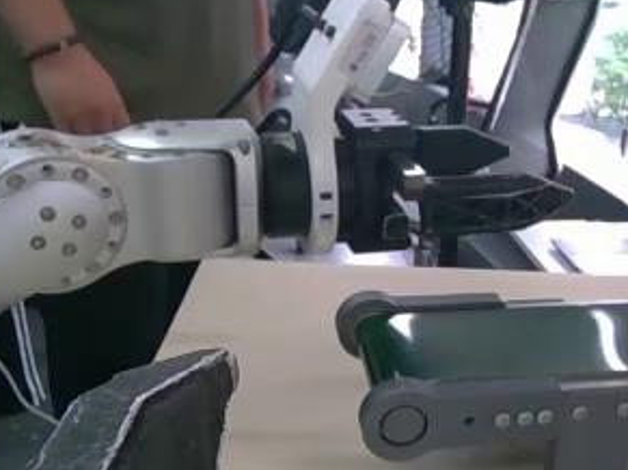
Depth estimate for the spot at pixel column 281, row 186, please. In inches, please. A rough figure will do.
15
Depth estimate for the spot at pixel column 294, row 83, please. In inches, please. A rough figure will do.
15
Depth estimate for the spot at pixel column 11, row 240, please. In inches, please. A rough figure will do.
13
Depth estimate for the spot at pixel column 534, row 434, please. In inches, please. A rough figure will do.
15
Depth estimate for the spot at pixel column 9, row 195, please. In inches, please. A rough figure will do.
13
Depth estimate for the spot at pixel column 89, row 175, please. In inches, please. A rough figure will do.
13
